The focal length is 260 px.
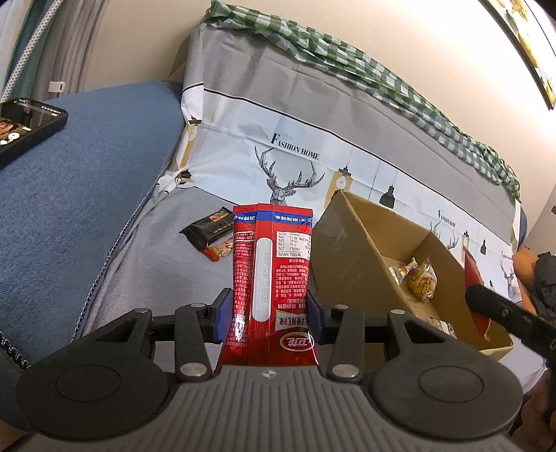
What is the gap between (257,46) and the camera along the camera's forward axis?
0.526 meters

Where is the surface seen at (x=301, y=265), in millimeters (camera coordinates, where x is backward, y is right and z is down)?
(-155, 19, 21)

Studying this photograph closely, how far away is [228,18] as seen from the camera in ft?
1.489

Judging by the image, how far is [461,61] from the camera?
680 millimetres

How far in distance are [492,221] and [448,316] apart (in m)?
0.828

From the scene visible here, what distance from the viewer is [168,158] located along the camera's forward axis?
44.2cm

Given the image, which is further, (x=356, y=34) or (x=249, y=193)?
(x=356, y=34)

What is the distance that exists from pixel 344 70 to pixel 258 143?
1.025ft

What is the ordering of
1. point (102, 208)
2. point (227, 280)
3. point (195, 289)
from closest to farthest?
point (102, 208)
point (195, 289)
point (227, 280)

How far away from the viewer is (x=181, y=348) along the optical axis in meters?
0.068

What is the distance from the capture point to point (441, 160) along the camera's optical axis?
2.395 feet

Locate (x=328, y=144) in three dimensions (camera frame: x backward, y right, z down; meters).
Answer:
(-0.641, 0.151, -0.228)

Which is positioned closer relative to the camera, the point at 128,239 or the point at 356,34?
the point at 128,239

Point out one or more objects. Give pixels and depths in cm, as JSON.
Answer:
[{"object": "long red packet", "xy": [273, 278], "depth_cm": 14.7}, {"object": "cardboard box", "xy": [351, 250], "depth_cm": 35.2}, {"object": "black bar", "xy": [209, 228], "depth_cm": 39.4}]

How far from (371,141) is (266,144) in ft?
0.979

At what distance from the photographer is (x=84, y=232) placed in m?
0.165

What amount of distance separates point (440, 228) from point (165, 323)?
36.24 inches

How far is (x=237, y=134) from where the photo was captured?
0.597 meters
